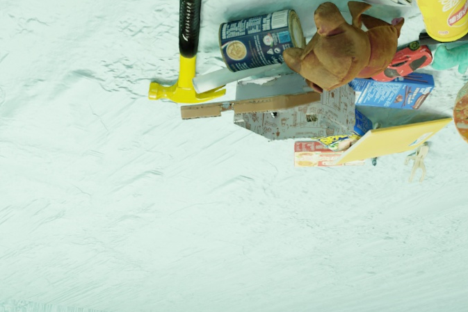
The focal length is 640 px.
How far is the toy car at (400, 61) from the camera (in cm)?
104.1
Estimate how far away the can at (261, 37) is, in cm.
93.5
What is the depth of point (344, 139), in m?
1.183
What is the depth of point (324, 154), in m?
1.331
